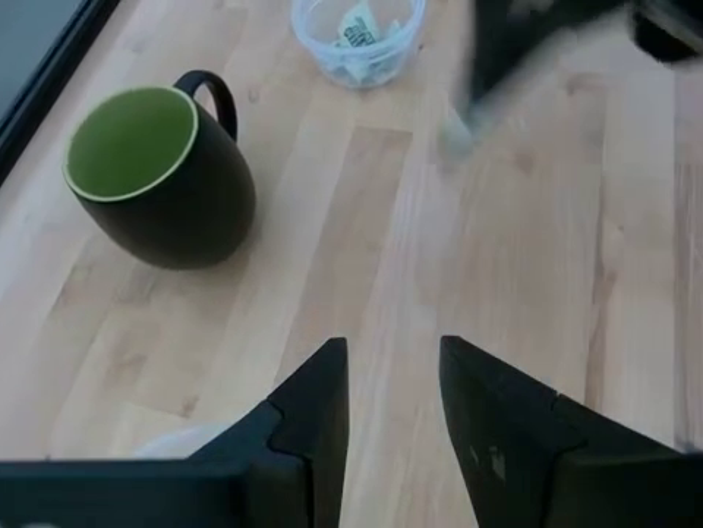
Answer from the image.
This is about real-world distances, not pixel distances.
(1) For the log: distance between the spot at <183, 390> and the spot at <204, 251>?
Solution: 9.3 cm
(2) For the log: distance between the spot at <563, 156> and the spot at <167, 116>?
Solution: 27.5 cm
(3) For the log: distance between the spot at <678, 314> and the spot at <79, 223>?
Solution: 43.8 cm
